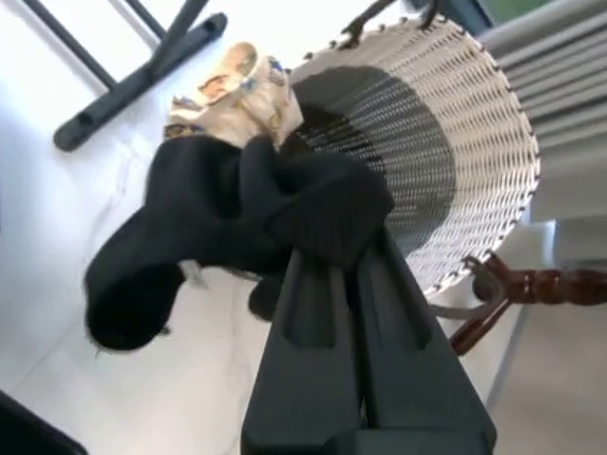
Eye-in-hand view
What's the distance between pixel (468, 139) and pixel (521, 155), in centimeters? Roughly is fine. 10
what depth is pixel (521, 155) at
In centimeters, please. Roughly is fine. 73
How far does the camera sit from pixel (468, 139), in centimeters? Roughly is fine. 79
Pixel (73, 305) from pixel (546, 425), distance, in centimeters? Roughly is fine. 109
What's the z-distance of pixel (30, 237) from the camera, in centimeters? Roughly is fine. 75
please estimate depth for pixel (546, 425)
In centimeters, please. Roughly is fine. 112
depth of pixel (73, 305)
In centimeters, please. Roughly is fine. 77
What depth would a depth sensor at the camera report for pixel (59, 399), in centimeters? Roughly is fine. 75
